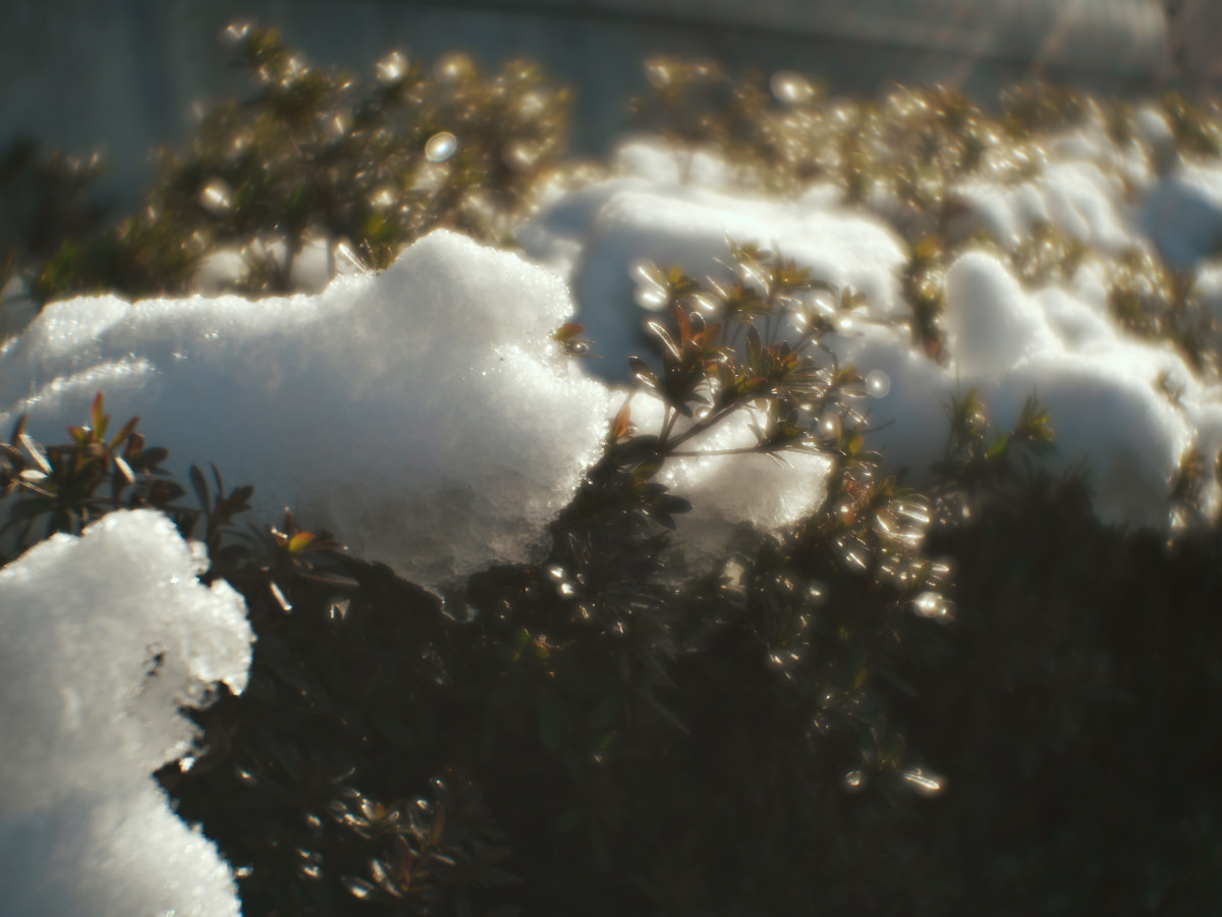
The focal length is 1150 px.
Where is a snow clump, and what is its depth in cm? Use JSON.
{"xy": [698, 249], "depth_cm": 68.3}
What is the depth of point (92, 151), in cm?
82.6
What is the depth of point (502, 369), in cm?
45.1
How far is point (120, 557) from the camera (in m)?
0.39
